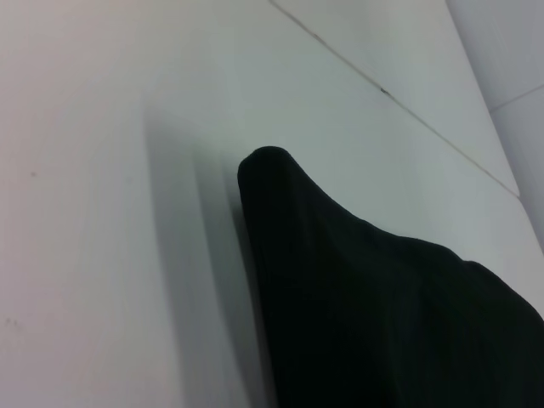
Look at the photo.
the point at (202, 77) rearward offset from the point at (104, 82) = 52 mm
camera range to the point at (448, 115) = 609 mm
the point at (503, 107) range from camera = 820 mm
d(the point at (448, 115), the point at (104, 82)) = 497 mm
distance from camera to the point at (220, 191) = 227 mm
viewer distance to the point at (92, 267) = 163 mm
